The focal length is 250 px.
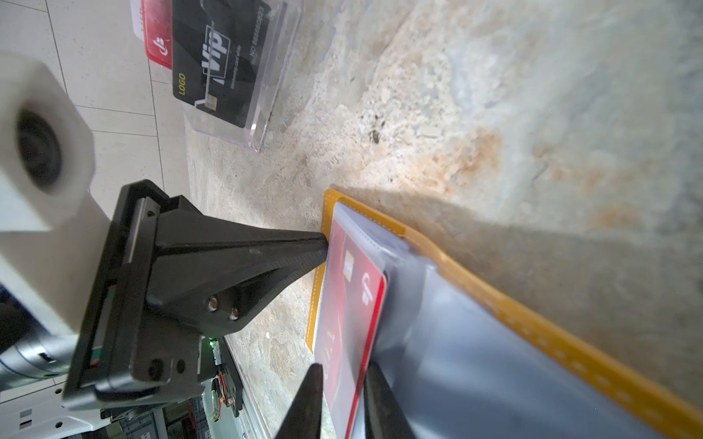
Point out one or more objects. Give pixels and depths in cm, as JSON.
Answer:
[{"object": "black card", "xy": [220, 57], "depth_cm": 16.8}]

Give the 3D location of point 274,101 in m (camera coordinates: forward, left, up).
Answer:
(0.176, 0.047, 0.091)

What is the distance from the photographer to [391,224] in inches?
4.11

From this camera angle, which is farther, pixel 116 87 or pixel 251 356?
pixel 116 87

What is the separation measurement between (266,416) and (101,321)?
254 mm

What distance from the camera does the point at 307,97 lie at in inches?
5.71

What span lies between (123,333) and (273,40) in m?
0.168

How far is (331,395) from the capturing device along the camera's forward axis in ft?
0.368

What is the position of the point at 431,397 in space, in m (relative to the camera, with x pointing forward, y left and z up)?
(0.079, -0.030, -0.048)

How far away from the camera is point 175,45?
163 millimetres

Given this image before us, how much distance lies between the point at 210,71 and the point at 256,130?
0.045 meters

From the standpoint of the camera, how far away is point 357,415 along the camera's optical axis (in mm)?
92

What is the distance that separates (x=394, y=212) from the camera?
105mm

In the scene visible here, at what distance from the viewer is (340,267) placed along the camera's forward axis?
4.37 inches

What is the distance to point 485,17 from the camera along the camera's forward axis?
7.0 cm

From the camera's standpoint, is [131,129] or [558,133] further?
[131,129]

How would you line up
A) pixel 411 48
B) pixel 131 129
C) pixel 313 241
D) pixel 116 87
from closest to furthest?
1. pixel 411 48
2. pixel 313 241
3. pixel 116 87
4. pixel 131 129

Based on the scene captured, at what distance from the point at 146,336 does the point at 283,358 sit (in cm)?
14.7
